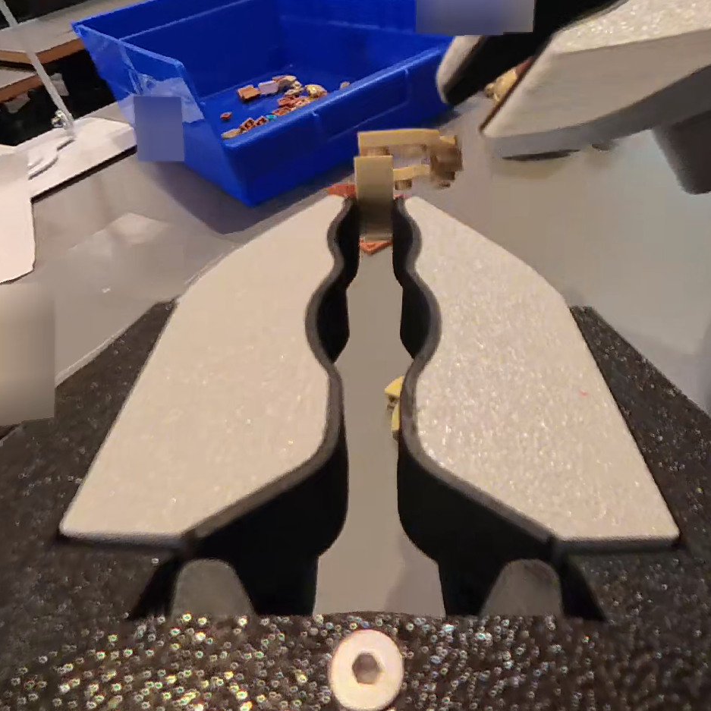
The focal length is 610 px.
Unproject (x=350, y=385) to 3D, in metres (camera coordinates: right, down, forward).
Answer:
(-0.002, 0.009, 0.254)

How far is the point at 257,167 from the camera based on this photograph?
0.365 metres

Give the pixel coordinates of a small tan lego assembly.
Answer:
[400, 161]

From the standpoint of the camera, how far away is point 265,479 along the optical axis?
0.236ft

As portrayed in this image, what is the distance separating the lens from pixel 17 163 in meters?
0.474

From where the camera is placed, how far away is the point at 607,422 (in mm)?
77

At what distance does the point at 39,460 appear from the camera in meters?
0.074

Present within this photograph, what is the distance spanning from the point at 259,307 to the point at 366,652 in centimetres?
5.2

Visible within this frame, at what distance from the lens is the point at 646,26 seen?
9.8 cm

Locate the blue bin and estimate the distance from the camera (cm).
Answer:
[278,31], 59.8 cm

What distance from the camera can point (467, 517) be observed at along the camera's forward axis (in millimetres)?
70

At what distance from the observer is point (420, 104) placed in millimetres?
416

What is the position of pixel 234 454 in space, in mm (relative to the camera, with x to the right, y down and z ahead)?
(-14, 11, 75)
